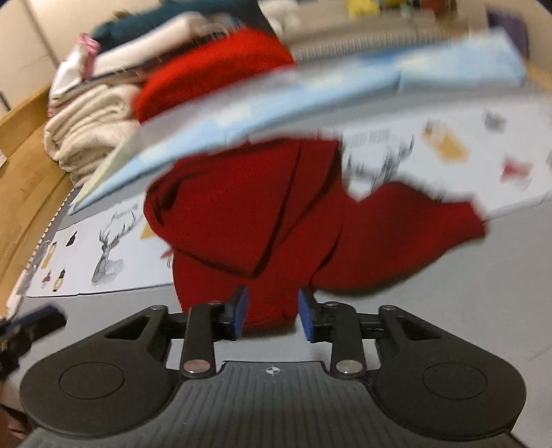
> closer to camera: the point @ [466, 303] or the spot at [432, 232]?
The point @ [466, 303]
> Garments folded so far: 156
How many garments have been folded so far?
156 garments
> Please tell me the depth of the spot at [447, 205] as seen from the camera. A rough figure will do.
283 mm
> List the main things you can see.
Gripper, bed, dark red cloth, folded fabrics, pillows
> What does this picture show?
A black two-fingered gripper is held over a bed where a dark red piece of cloth lies spread out, with more folded fabric and pillows behind it.
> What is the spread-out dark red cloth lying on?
It is lying on a bed with a grey and white patterned cover.
